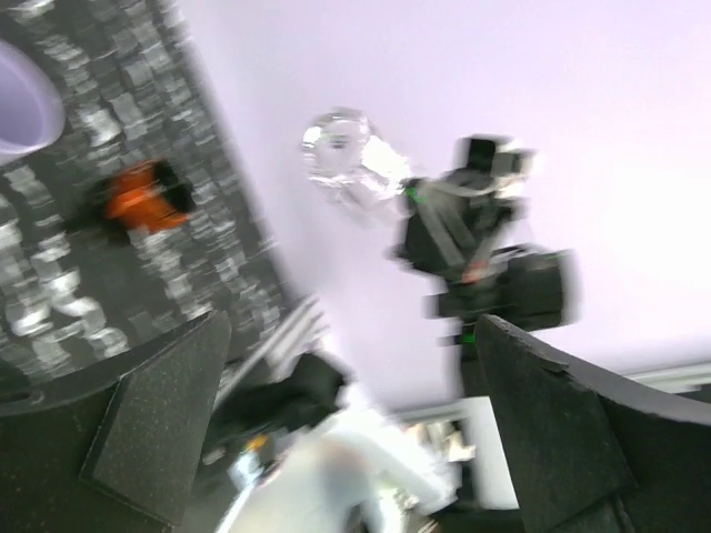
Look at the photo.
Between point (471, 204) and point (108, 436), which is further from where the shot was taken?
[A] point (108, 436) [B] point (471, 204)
B

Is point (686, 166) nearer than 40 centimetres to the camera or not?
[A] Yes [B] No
B

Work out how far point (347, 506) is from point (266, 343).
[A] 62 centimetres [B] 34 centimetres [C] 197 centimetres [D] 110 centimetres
B

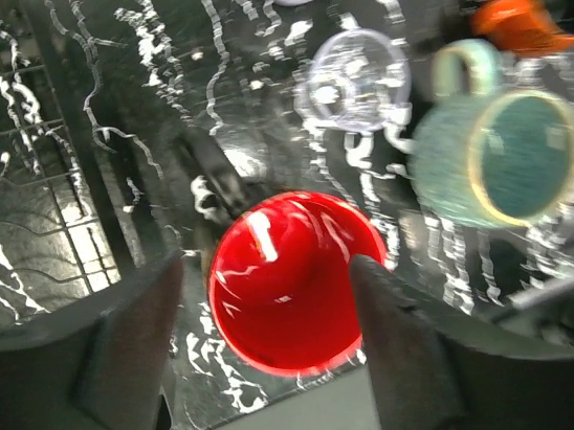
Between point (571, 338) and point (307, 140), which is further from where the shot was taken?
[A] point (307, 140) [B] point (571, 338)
B

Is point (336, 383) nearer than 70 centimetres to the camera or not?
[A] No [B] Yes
B

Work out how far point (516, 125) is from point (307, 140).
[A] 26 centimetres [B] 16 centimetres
B

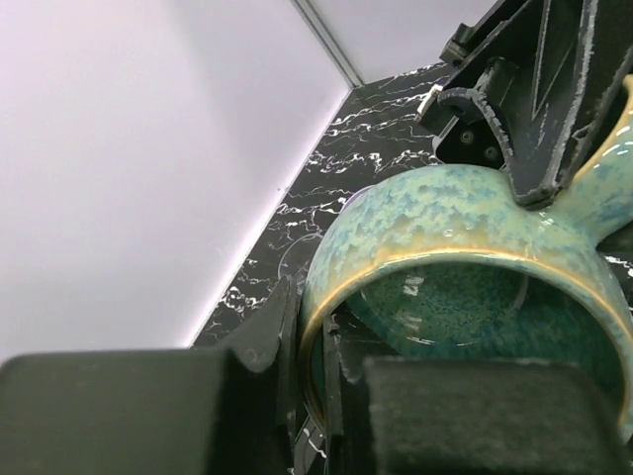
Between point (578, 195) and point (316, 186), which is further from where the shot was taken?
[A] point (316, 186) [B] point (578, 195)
A

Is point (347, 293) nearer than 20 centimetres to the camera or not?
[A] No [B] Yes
B

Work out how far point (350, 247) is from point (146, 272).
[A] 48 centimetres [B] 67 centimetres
B

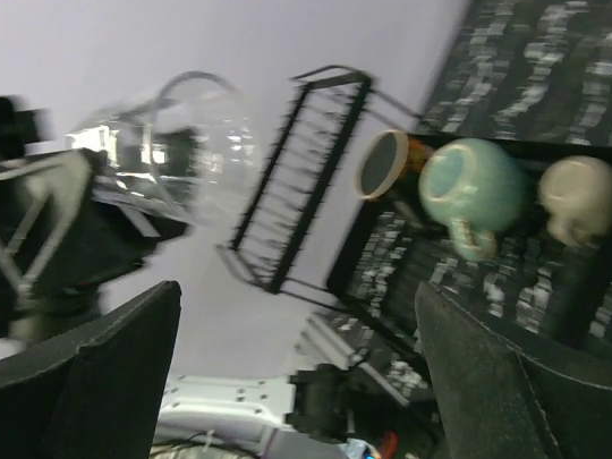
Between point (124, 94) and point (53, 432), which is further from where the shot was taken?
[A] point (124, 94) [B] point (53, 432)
A

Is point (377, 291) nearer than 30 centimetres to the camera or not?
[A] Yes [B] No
B

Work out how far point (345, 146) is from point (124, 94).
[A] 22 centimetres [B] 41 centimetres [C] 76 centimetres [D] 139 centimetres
B

